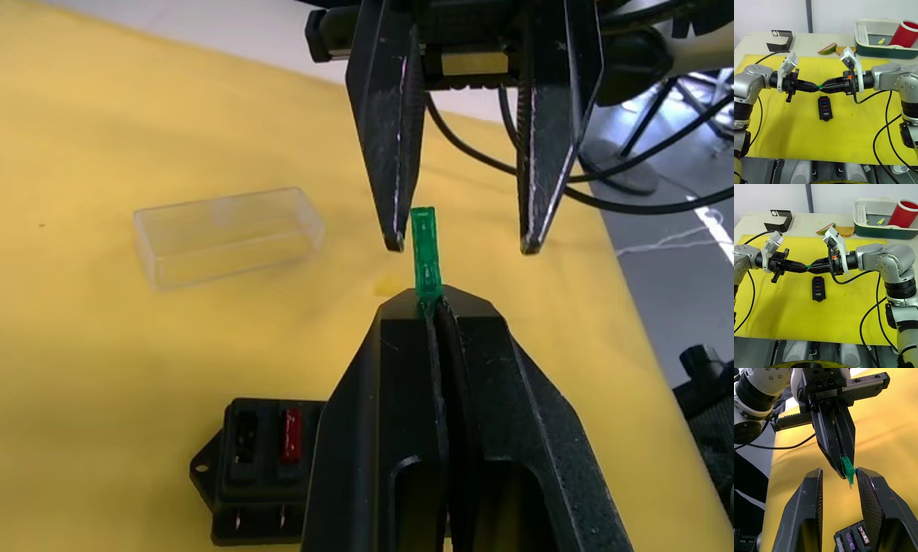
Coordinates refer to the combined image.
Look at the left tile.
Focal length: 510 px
How far is the surface at [474, 423] located from the surface at [258, 404]?
A: 3 in
B: 6 in
Answer: B: 6 in
I'm trying to tell which is farther from the camera, the surface at [584, 113] or the surface at [679, 428].
A: the surface at [584, 113]
B: the surface at [679, 428]
Answer: B: the surface at [679, 428]
Next: depth of the surface at [258, 404] minus depth of the surface at [474, 423]. (Unit: inches) Roughly is fine.
Answer: 5 in
Which one is more distant from the lens: the surface at [231, 481] or the surface at [544, 208]?
A: the surface at [544, 208]
B: the surface at [231, 481]
Answer: B: the surface at [231, 481]
2 in — is the green blade fuse located at [427, 252] closer than that to the camera?
A: Yes
B: No
Answer: B: No
Let me know the depth of the surface at [411, 147].
A: 4 in
B: 3 in
Answer: A: 4 in
